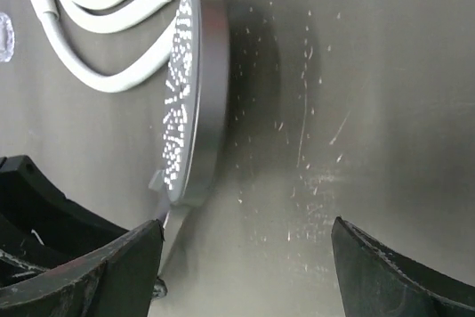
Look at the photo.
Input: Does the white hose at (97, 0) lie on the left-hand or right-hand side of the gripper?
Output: Left.
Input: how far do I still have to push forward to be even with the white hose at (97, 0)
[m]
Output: 0.225 metres.
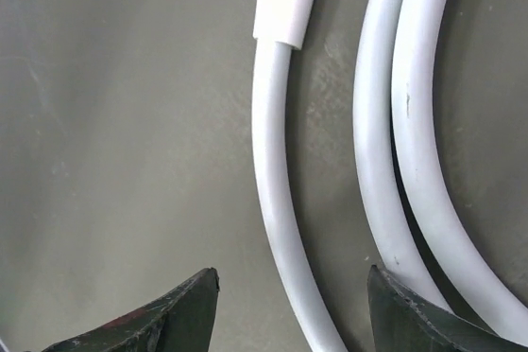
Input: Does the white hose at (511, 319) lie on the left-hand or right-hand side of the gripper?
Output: Right.
